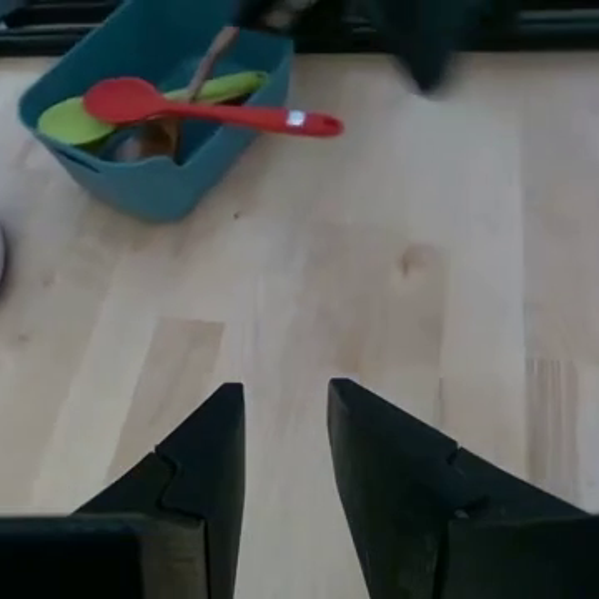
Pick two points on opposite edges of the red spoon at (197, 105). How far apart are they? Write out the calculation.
Actual size: about 18.4 cm
Opposite edges: (83, 98), (306, 112)
Size in the image = sqrt((306 - 83)^2 + (112 - 98)^2) = 223 px
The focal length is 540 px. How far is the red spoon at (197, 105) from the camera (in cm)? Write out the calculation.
Depth = focal length * actual size / size in the image = 540 * 18.4 / 223 = 44.6 cm
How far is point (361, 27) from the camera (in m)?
0.474
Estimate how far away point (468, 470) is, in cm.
6.8
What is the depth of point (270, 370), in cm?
34.5
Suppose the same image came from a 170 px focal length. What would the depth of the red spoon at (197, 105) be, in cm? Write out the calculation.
Depth = focal length * actual size / size in the image = 170 * 18.4 / 223 = 14.0 cm
